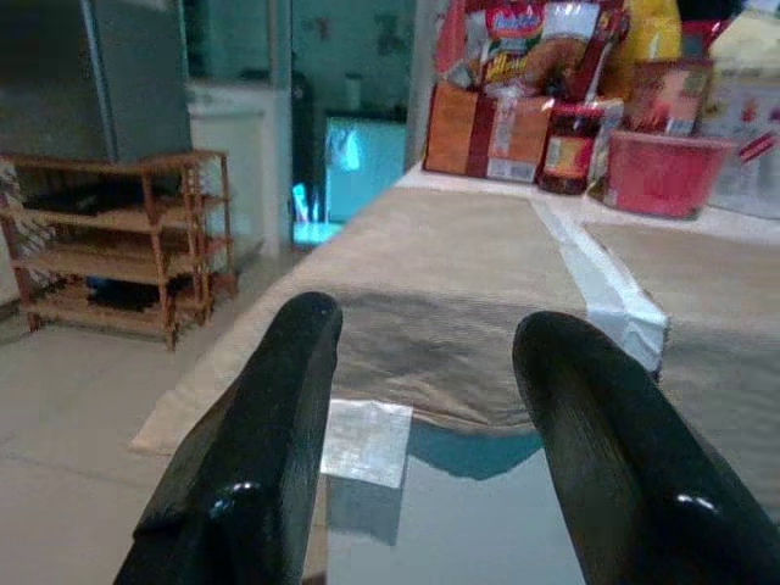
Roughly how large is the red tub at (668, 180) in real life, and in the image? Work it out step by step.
True size ≈ 8.3 cm
Opposite edges: (665, 217), (672, 137)
Size in the image = sqrt((672 - 665)^2 + (217 - 137)^2) = 80 px
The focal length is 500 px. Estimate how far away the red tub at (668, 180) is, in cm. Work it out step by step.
Distance from the camera = focal length * true size / size in the image = 500 * 8.3 / 80 = 51.9 cm
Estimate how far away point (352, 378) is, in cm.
31.5
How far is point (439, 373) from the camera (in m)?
0.310
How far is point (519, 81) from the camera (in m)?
0.642
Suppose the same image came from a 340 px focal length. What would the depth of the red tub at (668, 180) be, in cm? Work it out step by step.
Distance from the camera = focal length * true size / size in the image = 340 * 8.3 / 80 = 35.3 cm
